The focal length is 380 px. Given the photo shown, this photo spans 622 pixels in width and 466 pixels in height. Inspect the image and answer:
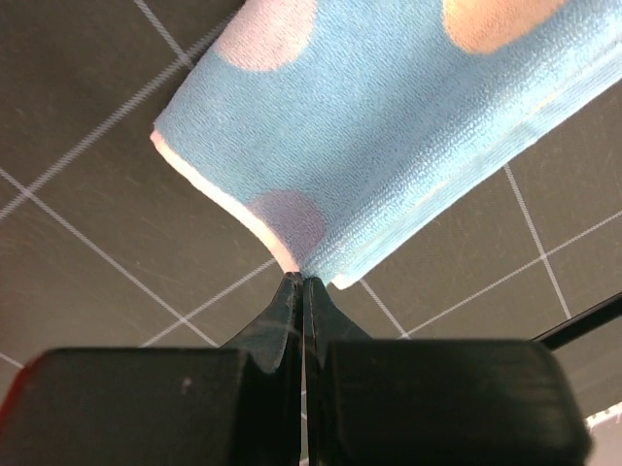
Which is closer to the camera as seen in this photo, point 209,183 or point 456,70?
point 456,70

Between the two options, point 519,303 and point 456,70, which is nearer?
point 456,70

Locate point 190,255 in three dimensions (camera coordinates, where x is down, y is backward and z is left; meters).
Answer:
(0.012, -0.216, 0.068)

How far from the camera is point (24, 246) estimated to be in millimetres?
201

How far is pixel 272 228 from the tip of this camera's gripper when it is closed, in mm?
29

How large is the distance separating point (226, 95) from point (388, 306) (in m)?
0.166

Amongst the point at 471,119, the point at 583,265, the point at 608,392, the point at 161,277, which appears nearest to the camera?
the point at 471,119

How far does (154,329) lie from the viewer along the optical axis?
0.785 ft

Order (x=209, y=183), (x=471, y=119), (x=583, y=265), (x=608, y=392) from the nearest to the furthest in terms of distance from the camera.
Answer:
(x=471, y=119) → (x=209, y=183) → (x=583, y=265) → (x=608, y=392)

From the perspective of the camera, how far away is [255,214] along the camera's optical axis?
6.56 inches

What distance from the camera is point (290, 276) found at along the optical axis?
0.451 ft

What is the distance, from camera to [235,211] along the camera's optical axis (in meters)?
0.168

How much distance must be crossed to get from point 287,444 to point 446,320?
22.1 cm

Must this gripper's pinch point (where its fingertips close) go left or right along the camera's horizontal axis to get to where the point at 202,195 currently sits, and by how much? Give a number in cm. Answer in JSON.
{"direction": "left", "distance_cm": 5.4}

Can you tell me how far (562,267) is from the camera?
254 mm

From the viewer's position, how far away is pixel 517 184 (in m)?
0.218

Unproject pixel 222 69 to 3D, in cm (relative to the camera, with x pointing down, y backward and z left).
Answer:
(-6.6, -15.1, 3.6)

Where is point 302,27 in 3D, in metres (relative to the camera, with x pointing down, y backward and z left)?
(-0.081, -0.147, 0.004)

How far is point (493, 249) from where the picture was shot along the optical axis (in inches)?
9.43

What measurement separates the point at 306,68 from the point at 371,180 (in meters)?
0.052

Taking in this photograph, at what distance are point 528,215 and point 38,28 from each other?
0.867 ft

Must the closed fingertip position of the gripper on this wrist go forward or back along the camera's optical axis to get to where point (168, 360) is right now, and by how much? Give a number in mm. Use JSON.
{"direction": "back", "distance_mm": 116}

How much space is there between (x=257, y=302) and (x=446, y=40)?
17.2cm

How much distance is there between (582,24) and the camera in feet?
0.420

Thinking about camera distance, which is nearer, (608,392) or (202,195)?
(202,195)

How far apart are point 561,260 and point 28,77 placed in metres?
0.312

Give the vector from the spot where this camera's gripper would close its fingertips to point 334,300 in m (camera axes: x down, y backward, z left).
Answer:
(0.024, -0.095, -0.018)
